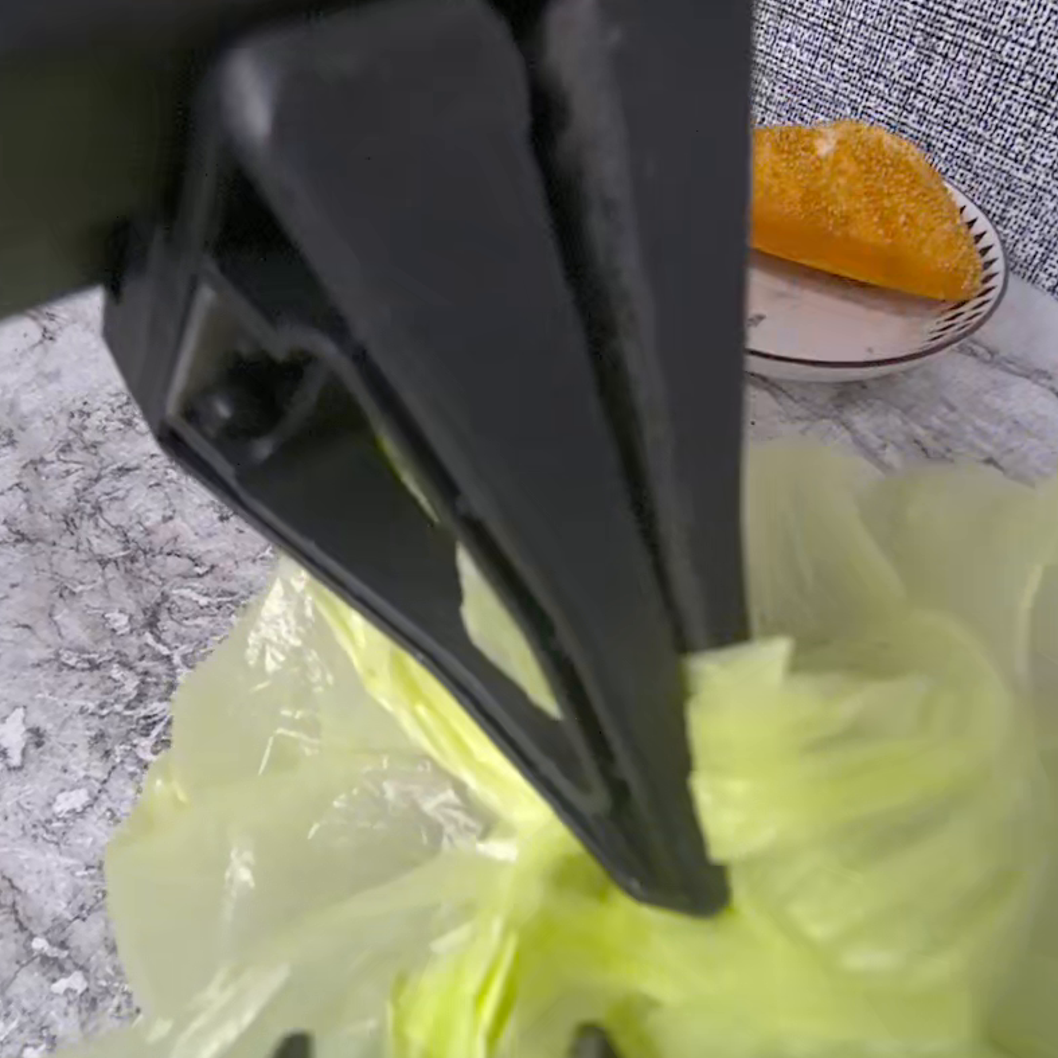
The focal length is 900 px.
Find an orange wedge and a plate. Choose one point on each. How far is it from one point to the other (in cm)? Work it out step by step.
Orange wedge: pixel (857, 213), depth: about 47.5 cm
Plate: pixel (830, 331), depth: about 50.1 cm
Difference across the image: about 5.2 cm
Depth difference = 50.1 - 47.5 = 2.6 cm
Total distance = sqrt(difference across the image^2 + depth difference^2) = sqrt(5.2^2 + 2.6^2) = 5.8 cm
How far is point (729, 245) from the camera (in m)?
0.08
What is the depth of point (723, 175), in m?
0.08
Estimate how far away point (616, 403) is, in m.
0.08
